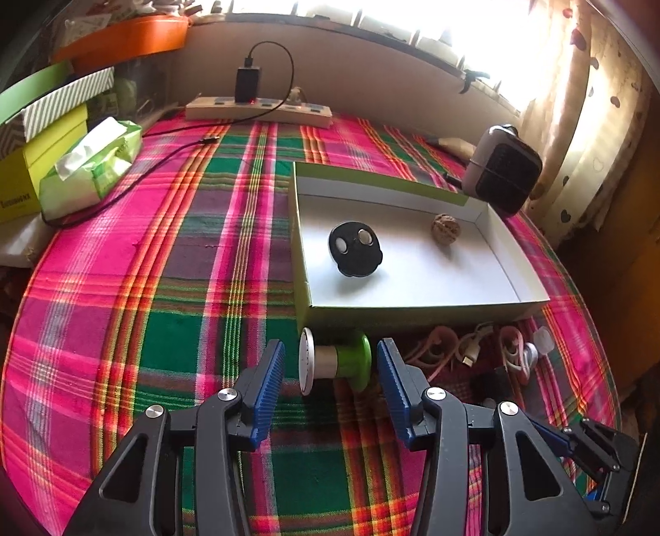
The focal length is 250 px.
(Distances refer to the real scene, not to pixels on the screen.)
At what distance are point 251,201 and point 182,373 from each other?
154 millimetres

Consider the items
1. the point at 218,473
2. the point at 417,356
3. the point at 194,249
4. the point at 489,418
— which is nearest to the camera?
the point at 218,473

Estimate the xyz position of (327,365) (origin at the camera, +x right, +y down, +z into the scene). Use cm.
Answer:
(0.0, 4.0, 11.3)

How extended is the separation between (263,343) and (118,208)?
0.19m

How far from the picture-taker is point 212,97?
33.8 cm

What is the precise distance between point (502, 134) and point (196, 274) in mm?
400

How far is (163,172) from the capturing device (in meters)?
0.21

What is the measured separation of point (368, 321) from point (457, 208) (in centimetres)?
20.9

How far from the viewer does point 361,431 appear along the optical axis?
0.385ft

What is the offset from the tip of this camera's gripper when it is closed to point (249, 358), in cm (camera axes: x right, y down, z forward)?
(-4.3, 0.8, -0.2)

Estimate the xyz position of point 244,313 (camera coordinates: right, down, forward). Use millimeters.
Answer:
(-50, 20, 144)

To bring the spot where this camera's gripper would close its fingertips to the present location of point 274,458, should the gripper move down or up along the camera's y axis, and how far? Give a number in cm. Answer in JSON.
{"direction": "down", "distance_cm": 5.3}

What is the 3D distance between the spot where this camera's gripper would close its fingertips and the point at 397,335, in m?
0.05

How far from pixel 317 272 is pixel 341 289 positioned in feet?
0.07

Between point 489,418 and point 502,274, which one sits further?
point 502,274

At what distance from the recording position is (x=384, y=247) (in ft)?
0.68

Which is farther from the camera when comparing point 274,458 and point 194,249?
point 194,249

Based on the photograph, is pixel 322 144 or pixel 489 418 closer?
pixel 489 418

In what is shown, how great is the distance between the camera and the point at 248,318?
14.3 cm

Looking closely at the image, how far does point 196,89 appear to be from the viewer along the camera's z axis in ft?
1.24

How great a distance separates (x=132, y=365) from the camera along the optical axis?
4.14 inches

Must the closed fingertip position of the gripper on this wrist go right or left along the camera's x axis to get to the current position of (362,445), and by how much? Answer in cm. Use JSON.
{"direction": "right", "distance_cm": 1.8}

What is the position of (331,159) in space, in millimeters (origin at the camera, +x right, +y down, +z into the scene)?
(4, -150, 292)

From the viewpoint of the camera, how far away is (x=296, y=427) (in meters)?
0.11

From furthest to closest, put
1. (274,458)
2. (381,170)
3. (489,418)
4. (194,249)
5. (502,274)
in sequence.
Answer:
(381,170), (502,274), (194,249), (274,458), (489,418)

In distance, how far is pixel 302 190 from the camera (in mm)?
222

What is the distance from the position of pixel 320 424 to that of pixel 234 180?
220mm
